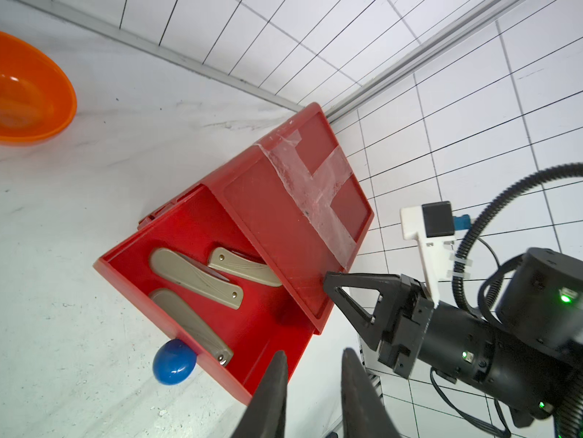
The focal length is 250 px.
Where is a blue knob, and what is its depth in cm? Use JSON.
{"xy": [173, 360], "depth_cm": 18.6}
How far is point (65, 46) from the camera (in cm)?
33.0
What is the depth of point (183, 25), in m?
0.423
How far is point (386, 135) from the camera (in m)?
0.636
